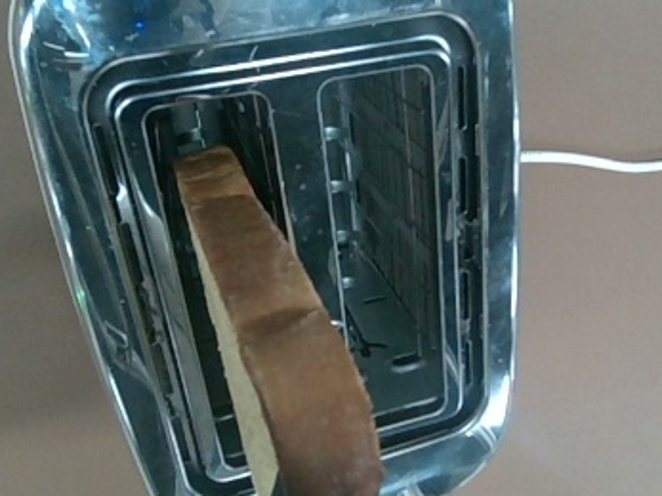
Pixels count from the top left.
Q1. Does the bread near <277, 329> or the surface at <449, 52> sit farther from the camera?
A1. The surface at <449, 52>

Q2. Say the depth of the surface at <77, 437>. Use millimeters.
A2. Approximately 470 millimeters

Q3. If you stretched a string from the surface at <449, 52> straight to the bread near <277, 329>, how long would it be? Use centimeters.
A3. Approximately 11.9 centimeters

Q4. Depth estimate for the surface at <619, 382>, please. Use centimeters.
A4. Approximately 57.5 centimeters

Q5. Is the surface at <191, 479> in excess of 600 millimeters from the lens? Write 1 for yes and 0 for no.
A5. 0

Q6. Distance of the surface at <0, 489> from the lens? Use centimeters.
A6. Approximately 47.1 centimeters

